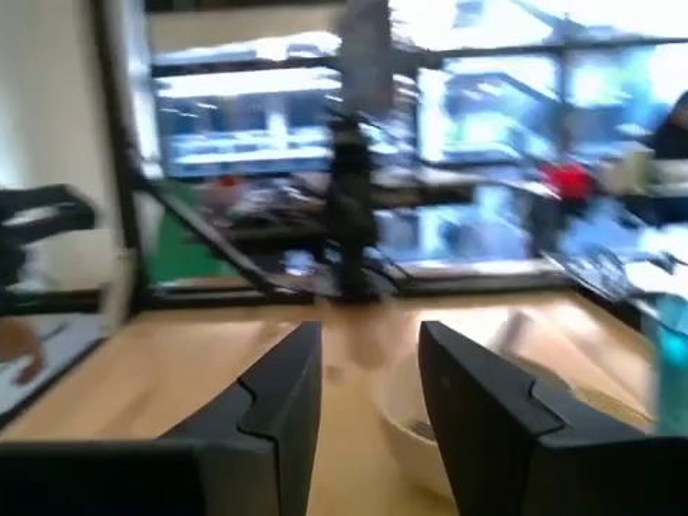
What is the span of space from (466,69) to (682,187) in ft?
5.609

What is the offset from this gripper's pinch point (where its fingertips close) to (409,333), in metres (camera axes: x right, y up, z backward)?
(0.081, -0.085, -0.534)

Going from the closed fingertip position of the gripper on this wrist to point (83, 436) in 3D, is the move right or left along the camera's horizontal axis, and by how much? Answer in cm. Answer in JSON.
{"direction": "left", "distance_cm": 25.8}

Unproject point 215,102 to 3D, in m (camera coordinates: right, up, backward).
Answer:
(-0.951, 1.151, -3.417)

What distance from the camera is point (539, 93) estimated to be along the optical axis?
349.5cm

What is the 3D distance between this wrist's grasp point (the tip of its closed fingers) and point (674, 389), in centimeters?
22.6

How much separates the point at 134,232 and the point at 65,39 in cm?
280.1

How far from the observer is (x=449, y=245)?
3.621 m

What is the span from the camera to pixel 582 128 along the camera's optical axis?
11.512 ft

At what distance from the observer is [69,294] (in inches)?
31.81

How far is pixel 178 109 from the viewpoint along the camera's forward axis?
344.4 cm

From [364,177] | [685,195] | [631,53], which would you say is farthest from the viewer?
[631,53]

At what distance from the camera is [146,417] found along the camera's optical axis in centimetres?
46.4

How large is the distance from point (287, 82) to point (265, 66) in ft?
0.625

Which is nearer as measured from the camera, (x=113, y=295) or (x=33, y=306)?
(x=113, y=295)

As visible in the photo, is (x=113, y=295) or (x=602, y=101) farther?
(x=602, y=101)

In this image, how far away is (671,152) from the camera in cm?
278.6

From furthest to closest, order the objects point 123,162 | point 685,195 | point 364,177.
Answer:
1. point 685,195
2. point 123,162
3. point 364,177

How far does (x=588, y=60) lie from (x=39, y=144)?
3749 millimetres

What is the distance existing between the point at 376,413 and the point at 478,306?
1.093ft

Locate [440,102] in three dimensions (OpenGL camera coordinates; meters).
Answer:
(0.739, 1.190, -3.575)

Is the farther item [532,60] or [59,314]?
[532,60]

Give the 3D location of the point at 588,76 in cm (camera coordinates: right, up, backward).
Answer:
(178.7, 132.8, -342.4)

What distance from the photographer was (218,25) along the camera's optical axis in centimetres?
329.3

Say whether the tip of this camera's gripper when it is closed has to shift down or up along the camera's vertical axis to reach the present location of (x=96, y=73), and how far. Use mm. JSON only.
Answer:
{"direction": "up", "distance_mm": 286}

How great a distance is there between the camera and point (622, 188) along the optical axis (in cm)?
226.9

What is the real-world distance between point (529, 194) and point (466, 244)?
1118 mm
